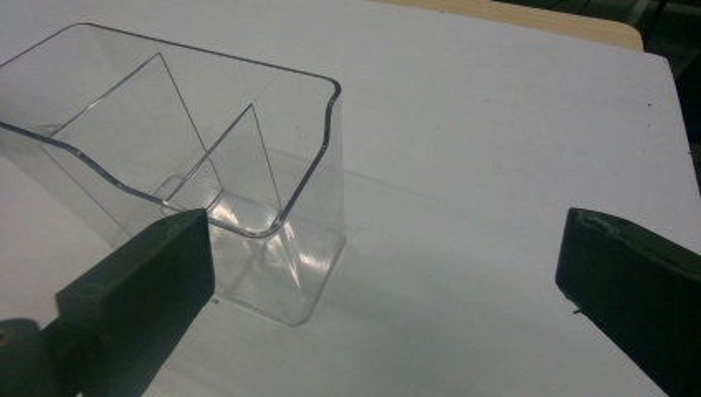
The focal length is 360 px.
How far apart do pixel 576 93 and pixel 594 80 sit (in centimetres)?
2.7

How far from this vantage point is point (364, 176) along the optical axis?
0.760 ft

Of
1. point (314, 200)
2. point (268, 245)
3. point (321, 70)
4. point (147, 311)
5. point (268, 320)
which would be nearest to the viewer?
point (147, 311)

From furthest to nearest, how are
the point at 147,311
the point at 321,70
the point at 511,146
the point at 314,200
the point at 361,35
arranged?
1. the point at 361,35
2. the point at 321,70
3. the point at 511,146
4. the point at 314,200
5. the point at 147,311

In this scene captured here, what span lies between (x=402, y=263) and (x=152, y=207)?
125 mm

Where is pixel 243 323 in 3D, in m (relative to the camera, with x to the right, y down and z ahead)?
(-0.052, 0.062, 0.177)

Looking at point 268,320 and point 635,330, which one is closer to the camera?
point 635,330

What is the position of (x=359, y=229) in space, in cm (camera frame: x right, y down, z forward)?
(0.6, 1.8, 20.8)

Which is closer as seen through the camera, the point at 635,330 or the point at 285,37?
the point at 635,330

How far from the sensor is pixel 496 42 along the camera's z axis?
32.0 centimetres

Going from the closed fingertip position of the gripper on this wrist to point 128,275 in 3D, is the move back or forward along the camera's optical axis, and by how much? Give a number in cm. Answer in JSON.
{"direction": "back", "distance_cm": 5.2}

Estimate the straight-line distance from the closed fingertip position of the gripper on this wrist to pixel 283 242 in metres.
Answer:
0.03

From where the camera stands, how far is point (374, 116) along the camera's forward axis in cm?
26.5

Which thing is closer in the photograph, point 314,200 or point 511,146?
point 314,200

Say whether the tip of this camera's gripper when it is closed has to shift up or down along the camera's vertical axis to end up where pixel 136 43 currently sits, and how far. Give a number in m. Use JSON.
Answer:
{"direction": "up", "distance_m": 0.071}

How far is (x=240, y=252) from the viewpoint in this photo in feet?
0.40

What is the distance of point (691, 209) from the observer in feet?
0.70

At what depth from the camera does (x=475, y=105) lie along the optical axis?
0.889 ft

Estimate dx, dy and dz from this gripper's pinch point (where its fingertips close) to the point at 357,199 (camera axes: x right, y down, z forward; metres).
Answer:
(-0.004, -0.006, 0.108)

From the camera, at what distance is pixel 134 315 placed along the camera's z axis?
2.42 inches

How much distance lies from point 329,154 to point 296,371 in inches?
3.99

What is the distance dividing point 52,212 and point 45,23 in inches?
10.27

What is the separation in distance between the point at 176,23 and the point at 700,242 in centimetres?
44.5

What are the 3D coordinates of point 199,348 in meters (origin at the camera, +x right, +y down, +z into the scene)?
(-0.071, 0.071, 0.170)

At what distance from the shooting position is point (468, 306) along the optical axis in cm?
18.0

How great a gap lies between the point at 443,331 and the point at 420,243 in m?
0.05

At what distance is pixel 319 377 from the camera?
0.531 ft
